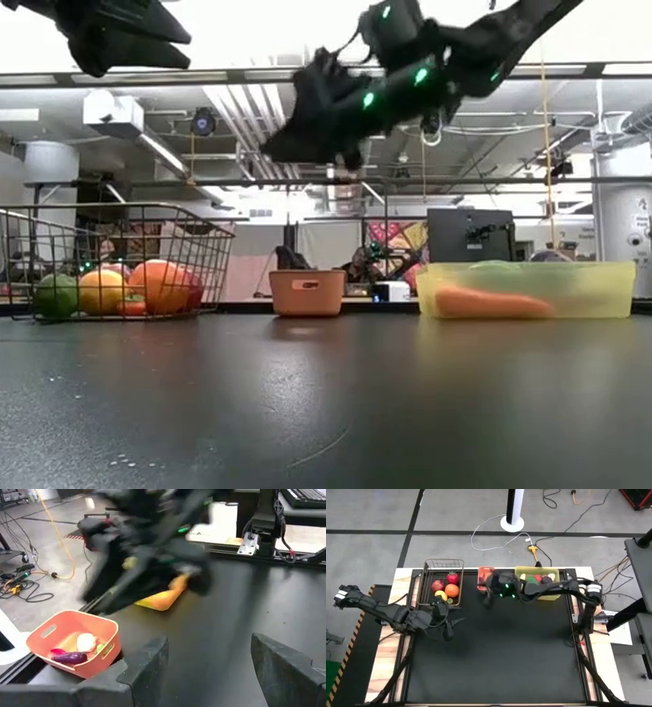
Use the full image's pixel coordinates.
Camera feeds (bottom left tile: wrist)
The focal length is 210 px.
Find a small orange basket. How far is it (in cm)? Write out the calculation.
Position in the image: (80, 645)
Edge pixels: (40, 626), (116, 656)
Size in the image = sqrt((116 - 40)^2 + (656 - 626)^2) = 82 px
Real size ≈ 16.0 cm
Distance = focal length * real size / size in the image = 210 * 16.0 / 82 = 41.0 cm
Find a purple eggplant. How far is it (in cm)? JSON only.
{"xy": [67, 657], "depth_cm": 36.2}
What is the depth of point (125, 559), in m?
0.264
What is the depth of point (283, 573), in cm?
59.1
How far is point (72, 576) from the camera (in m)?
2.352
